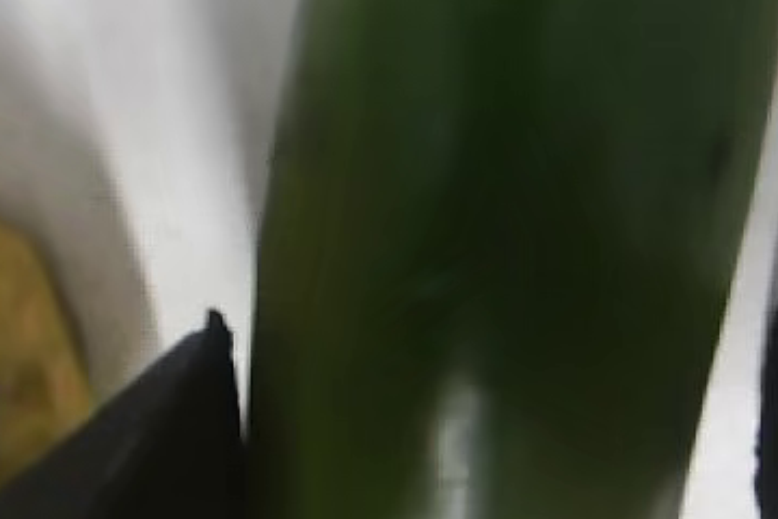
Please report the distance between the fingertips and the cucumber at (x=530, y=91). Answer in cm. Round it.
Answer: 5
